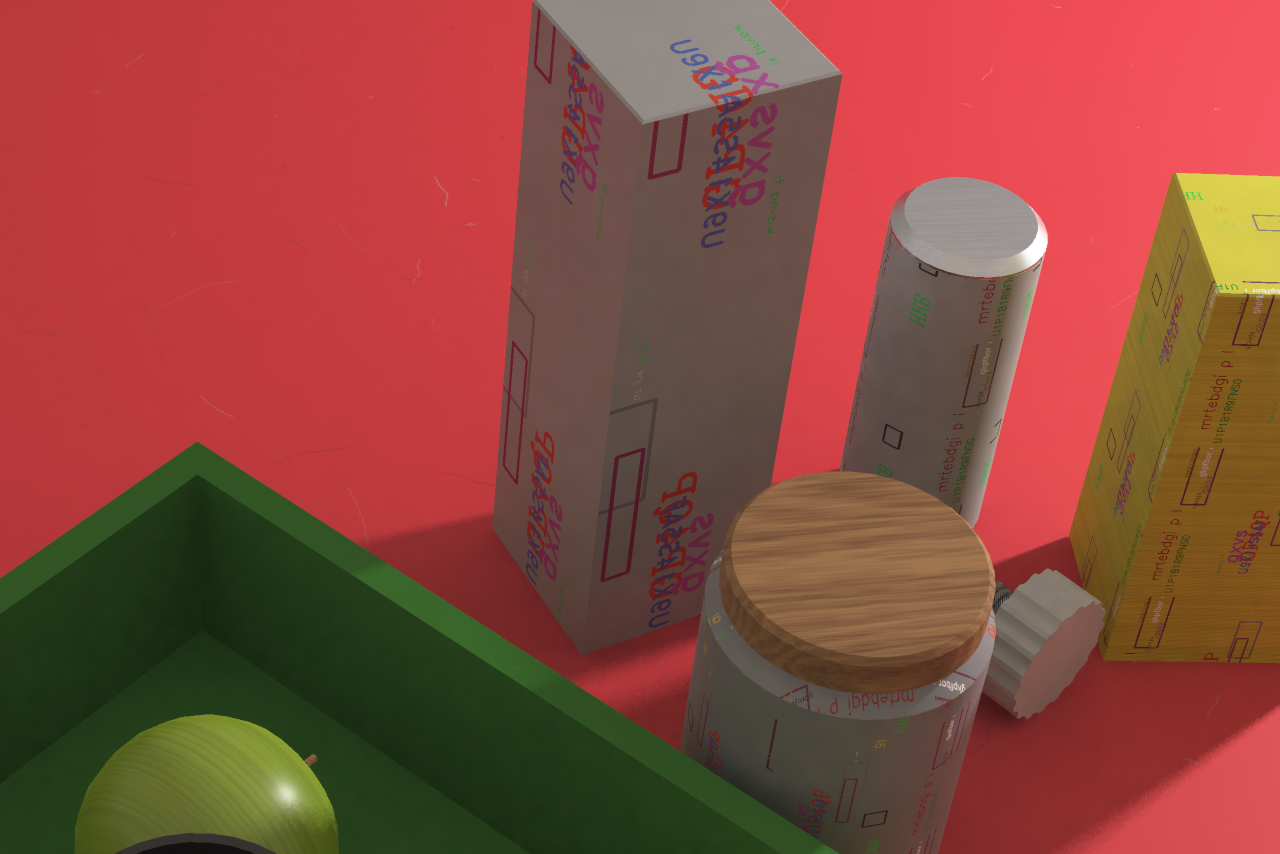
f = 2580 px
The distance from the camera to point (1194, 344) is 80.8 cm.
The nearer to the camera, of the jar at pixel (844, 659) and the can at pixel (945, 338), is the jar.
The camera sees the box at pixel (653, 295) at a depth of 77.7 cm.
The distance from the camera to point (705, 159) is 75.1 cm.
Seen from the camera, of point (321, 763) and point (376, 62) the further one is point (376, 62).
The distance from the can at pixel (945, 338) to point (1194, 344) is 8.9 cm.
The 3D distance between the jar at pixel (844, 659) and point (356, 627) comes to 17.3 cm.
